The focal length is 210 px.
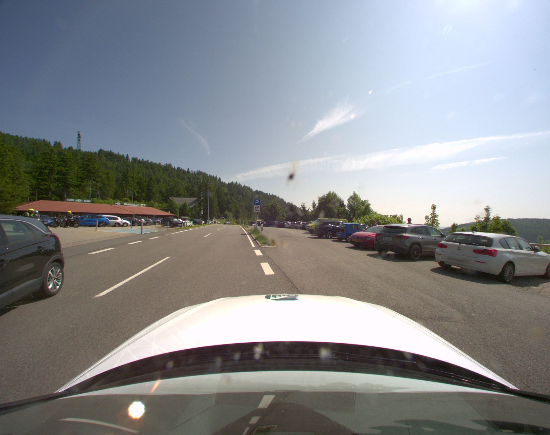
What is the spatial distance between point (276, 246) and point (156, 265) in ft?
20.1

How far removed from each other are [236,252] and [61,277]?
555 centimetres

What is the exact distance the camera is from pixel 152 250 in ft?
31.0

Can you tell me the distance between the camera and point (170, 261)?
7212 mm

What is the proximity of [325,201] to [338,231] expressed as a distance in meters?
30.9

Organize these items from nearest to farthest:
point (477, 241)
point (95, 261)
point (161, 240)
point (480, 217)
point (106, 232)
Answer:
point (477, 241)
point (95, 261)
point (161, 240)
point (480, 217)
point (106, 232)

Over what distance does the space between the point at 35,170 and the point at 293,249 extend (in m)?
114

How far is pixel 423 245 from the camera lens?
29.9 ft

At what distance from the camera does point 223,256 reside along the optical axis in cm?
823

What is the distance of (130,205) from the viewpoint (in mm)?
73461

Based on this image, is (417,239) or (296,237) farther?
(296,237)

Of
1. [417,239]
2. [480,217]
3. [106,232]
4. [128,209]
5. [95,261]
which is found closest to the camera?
[95,261]

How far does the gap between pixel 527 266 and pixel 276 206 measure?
66.9 metres

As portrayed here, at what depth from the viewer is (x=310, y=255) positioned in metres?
8.77

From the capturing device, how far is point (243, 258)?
7.77 meters

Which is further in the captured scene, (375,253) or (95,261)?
(375,253)

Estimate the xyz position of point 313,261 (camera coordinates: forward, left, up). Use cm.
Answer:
(762, -128, -163)

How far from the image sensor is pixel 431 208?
19.7 m

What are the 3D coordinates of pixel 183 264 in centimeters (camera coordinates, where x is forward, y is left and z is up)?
(666, 308, -155)

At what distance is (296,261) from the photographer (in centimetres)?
739

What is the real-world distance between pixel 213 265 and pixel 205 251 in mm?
3026

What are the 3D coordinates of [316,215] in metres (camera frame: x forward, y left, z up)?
(46.52, -8.50, 0.22)

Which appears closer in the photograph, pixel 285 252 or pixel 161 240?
pixel 285 252
